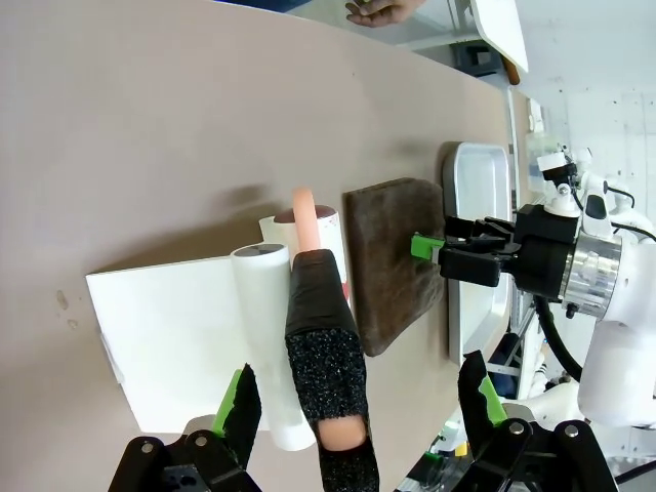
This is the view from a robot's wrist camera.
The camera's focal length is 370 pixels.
Q: Need the camera-distance difference: the surface at (x=576, y=38) minus the surface at (x=224, y=478).
A: 208.1 cm
Q: Can you see whether the surface at (x=587, y=458) or the surface at (x=119, y=213) is farther from the camera?
A: the surface at (x=119, y=213)
Q: Could you tell me how far apart the surface at (x=224, y=478) and the surface at (x=587, y=458) really are?
A: 9.3 cm
Q: Which is more close to camera, the surface at (x=28, y=341) or the surface at (x=107, y=455)?
A: the surface at (x=28, y=341)
Q: Q: distance between the surface at (x=107, y=455) and the surface at (x=126, y=254)?
A: 12.4 cm
Q: Distance from the surface at (x=28, y=341) to the surface at (x=576, y=38)?
A: 345.3 cm
Q: Give me the depth of the surface at (x=126, y=254).
A: 18.6 cm
